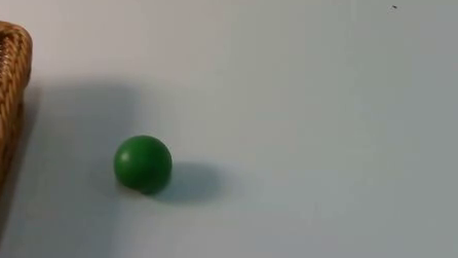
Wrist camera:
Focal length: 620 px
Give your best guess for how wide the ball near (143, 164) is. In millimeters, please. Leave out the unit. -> 42
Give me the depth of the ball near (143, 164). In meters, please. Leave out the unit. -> 0.462
